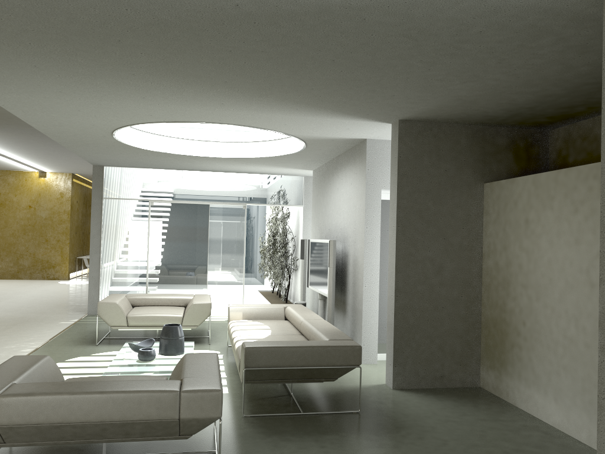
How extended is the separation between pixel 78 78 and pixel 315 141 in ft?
10.2

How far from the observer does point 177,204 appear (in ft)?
31.9

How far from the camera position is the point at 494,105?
15.2ft

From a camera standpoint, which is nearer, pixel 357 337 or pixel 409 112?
pixel 409 112

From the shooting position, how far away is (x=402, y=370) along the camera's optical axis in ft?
17.2

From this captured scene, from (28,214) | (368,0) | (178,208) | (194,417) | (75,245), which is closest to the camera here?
(368,0)

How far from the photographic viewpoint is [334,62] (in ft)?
11.9

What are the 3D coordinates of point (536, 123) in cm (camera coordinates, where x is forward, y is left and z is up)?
(527, -236, 104)

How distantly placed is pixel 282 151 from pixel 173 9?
4861 mm

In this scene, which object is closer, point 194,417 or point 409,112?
point 194,417

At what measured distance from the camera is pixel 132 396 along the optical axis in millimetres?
2996

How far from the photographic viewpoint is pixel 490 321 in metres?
5.24

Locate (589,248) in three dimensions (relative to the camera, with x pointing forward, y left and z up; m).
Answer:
(3.93, -2.15, -0.16)

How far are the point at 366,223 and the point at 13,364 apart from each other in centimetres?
399

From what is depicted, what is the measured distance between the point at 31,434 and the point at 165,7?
2498 mm

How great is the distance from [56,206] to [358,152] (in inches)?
492

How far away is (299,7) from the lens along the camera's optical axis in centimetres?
277

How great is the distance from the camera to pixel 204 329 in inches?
326

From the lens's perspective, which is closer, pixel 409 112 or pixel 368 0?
pixel 368 0

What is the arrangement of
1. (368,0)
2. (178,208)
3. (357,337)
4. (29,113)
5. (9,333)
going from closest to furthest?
1. (368,0)
2. (29,113)
3. (357,337)
4. (9,333)
5. (178,208)

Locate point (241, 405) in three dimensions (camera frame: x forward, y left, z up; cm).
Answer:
(459, 54, -157)

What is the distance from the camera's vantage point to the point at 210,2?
2.75 metres

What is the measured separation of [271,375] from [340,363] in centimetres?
59
